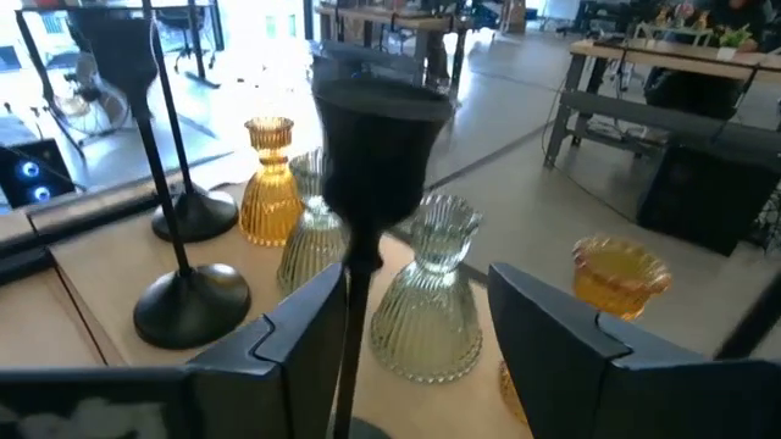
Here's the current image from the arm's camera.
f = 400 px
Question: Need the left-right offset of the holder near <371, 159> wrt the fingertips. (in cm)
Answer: 1.4 cm to the left

